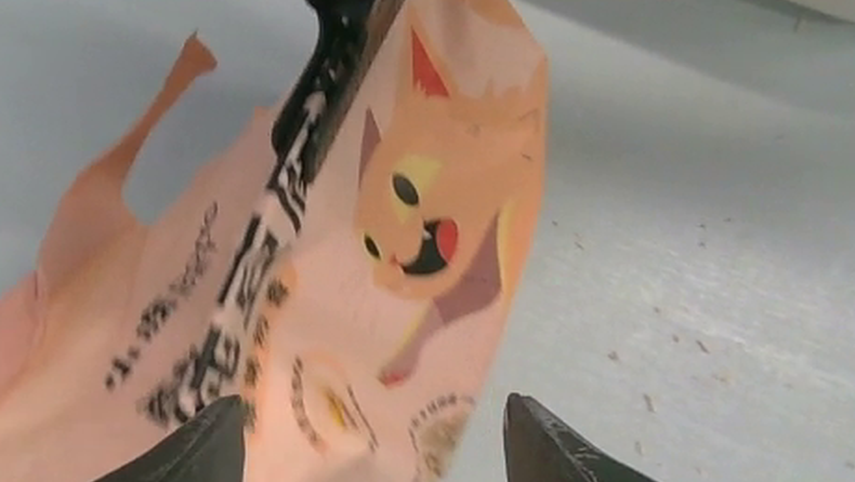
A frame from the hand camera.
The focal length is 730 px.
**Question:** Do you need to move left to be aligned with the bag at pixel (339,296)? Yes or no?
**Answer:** yes

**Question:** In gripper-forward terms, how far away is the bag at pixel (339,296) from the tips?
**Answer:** 72 mm

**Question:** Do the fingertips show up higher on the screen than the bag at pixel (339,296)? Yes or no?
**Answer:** no

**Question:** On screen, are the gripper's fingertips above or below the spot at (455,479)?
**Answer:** above

